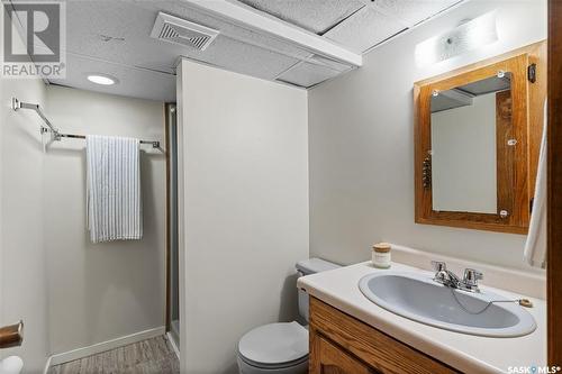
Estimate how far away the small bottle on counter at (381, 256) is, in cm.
137.6
